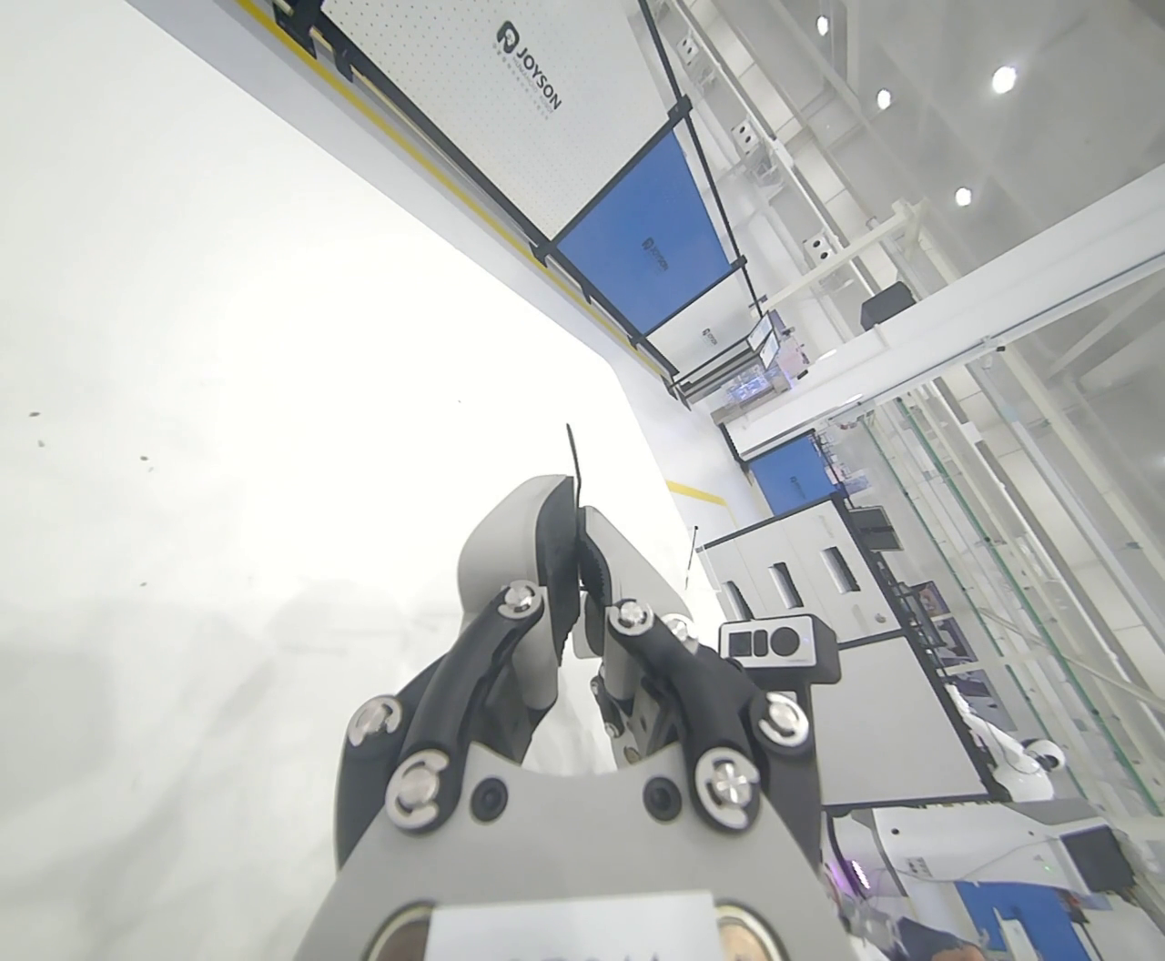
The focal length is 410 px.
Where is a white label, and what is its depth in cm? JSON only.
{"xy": [653, 925], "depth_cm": 4.8}
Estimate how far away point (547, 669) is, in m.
0.099
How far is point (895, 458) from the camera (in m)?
4.304
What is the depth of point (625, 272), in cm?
273.2
